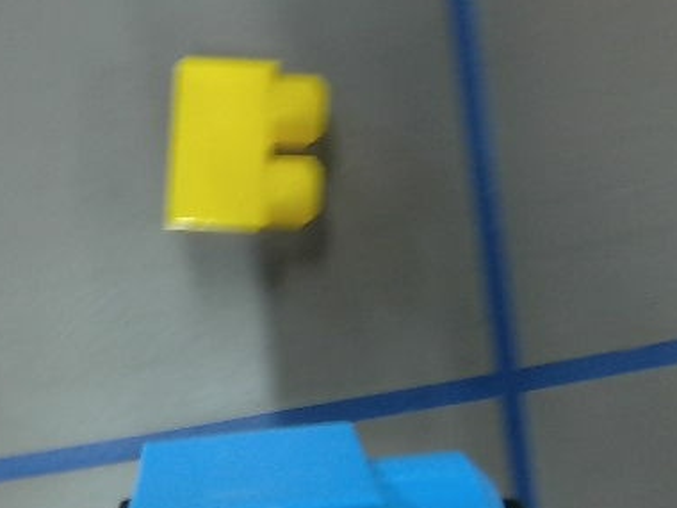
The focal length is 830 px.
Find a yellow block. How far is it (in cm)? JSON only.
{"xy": [243, 114], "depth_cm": 28.9}
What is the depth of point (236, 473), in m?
0.127
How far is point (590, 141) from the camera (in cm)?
30.8
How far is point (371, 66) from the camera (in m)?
0.308
